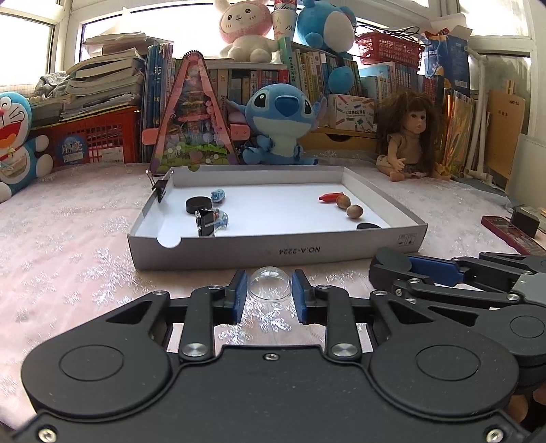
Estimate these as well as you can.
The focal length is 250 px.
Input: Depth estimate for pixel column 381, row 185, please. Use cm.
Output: 48.1
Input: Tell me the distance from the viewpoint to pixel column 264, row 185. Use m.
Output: 0.419
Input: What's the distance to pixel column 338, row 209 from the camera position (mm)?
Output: 350
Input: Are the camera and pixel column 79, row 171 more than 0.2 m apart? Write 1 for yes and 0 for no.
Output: 1
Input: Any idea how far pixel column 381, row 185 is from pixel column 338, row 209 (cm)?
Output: 19.1
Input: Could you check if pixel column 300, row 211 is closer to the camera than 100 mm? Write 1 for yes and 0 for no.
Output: 0
